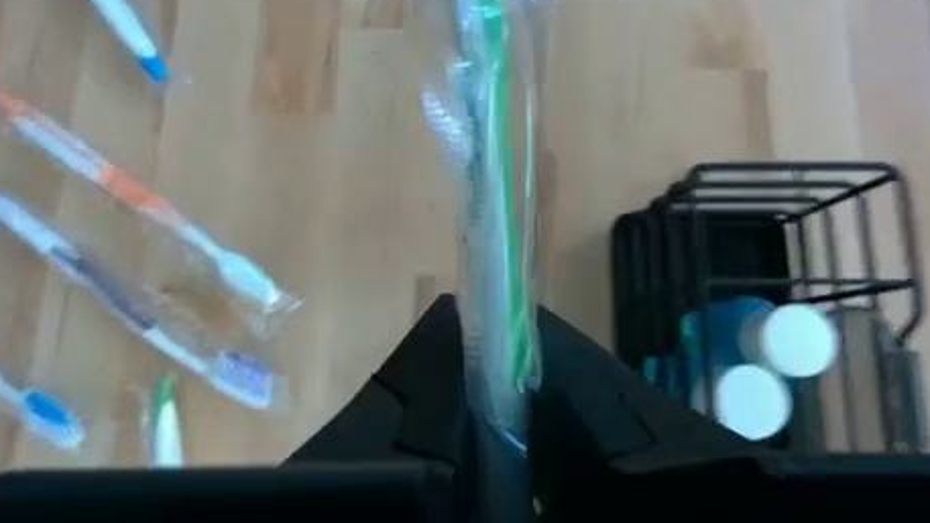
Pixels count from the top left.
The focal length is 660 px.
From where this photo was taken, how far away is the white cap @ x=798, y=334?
21.0 centimetres, roughly.
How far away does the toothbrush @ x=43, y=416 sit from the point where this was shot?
Depth: 30.9 centimetres.
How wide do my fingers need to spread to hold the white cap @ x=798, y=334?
It's about 2.5 centimetres across.
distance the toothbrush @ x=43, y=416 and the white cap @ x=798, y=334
roughly 32.2 centimetres
